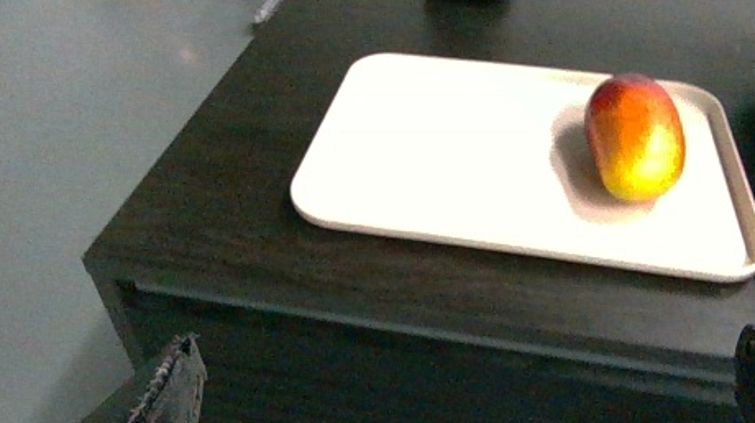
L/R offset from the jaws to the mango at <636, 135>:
Right: 14.2 centimeters
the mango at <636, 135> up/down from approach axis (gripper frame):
Down: 10.4 centimeters
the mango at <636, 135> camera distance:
42.2 centimeters
